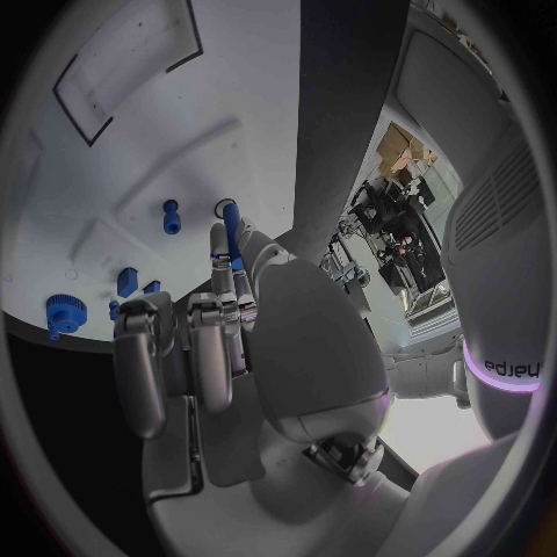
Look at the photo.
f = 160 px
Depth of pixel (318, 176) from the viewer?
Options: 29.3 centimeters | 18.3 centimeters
18.3 centimeters
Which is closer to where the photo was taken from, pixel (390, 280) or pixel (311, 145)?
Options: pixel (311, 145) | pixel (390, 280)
pixel (311, 145)
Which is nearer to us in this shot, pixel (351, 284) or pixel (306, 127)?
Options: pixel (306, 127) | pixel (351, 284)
pixel (306, 127)
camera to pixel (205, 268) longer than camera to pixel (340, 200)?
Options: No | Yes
No
